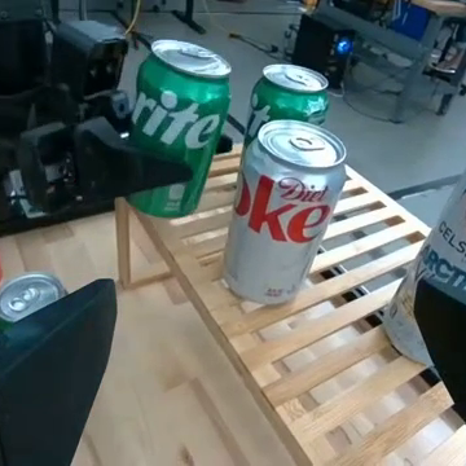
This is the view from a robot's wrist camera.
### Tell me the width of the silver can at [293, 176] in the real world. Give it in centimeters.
6.0 cm

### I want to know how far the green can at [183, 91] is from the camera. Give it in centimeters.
26.0 cm

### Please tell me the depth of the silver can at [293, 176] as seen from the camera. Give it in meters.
0.238 m

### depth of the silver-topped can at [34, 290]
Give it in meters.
0.348 m

